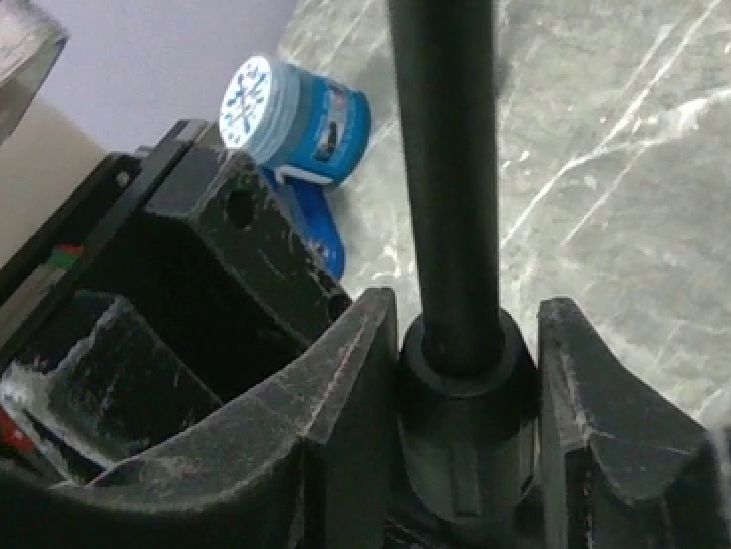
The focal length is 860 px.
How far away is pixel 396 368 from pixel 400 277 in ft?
1.139

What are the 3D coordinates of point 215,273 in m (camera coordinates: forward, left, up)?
(0.173, 0.028, 0.000)

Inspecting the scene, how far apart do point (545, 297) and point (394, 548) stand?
228mm

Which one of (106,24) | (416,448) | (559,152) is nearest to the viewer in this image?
(416,448)

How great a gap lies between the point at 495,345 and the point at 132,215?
0.075 m

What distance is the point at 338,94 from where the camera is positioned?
1.729ft

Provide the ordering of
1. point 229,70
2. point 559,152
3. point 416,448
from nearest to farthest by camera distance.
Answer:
point 416,448 < point 559,152 < point 229,70

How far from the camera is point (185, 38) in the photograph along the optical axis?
2.161 feet

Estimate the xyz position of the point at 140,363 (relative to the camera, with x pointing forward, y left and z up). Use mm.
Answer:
(155, 37, -15)

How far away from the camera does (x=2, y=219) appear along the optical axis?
16.3 cm

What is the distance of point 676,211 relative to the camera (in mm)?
336

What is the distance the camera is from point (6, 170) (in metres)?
0.163

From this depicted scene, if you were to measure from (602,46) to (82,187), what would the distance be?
284 millimetres

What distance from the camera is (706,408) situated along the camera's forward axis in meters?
0.309

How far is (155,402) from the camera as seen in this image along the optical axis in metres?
0.157

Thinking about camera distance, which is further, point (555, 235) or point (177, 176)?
point (555, 235)

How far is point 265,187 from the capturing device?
0.583 feet

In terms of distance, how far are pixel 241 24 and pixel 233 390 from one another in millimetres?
535

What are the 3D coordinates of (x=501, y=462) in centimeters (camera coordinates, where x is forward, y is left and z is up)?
(13.7, -2.2, -3.0)

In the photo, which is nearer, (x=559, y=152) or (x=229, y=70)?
(x=559, y=152)

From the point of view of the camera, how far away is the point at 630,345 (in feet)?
1.125

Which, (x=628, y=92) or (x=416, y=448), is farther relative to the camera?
(x=628, y=92)
